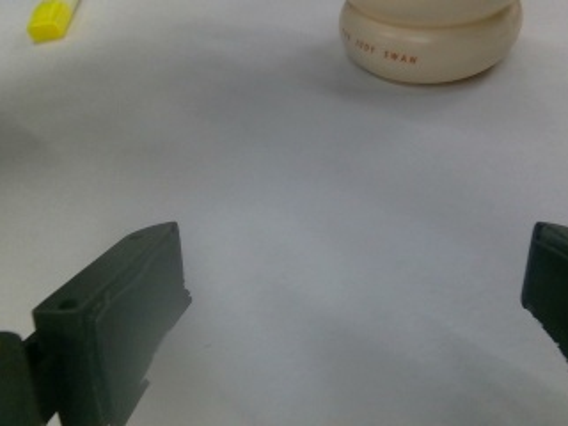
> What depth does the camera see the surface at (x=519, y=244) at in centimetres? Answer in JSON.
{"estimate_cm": 13.9}
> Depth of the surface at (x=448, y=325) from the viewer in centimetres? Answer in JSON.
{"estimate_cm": 12.5}
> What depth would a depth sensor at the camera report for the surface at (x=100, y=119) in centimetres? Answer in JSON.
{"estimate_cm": 23.7}
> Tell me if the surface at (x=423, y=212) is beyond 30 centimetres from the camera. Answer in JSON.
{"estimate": false}
